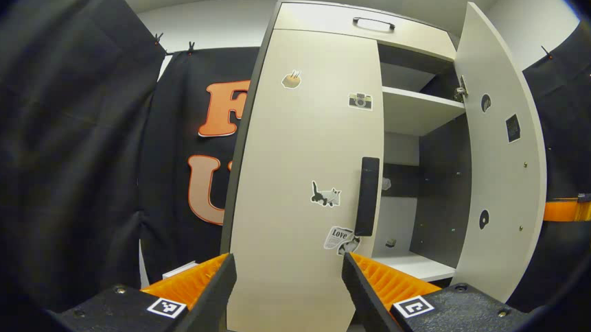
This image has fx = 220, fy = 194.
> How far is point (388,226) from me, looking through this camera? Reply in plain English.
It's about 697 millimeters away.
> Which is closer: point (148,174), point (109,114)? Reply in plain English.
Point (109,114) is closer.
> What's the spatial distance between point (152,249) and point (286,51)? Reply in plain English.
Straight line: 1112 millimeters.
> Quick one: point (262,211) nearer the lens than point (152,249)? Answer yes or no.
Yes.
